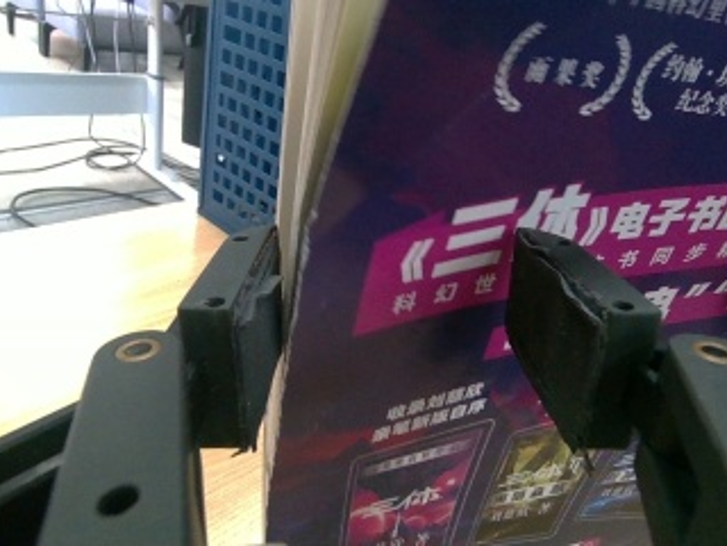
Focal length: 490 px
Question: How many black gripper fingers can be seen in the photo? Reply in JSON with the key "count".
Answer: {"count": 2}

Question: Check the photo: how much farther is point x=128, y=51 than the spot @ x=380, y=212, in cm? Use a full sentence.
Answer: How much farther point x=128, y=51 is than the spot @ x=380, y=212 from the camera: 243.3 cm.

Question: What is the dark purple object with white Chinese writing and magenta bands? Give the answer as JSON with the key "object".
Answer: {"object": "book"}

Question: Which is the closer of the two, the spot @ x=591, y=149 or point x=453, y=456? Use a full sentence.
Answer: Of the spot @ x=591, y=149 and point x=453, y=456, the camera is closer to the spot @ x=591, y=149.

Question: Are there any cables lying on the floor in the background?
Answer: Yes, there are dark cables on the floor.

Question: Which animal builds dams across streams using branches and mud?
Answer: The beaver

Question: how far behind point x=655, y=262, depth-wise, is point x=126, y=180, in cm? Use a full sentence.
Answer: Taking point x=655, y=262 as the reference, point x=126, y=180 is farther away by 175.5 cm.

